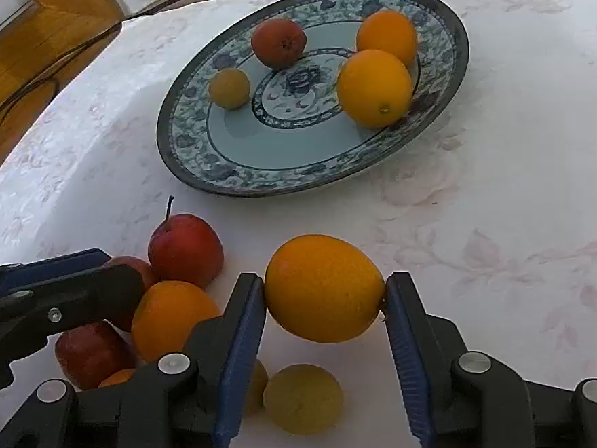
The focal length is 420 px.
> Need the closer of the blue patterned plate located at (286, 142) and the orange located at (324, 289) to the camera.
The orange
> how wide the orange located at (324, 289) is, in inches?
1.3 in
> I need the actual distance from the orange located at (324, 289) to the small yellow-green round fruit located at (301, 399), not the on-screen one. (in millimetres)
37 mm
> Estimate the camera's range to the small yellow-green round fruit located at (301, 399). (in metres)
0.113 m
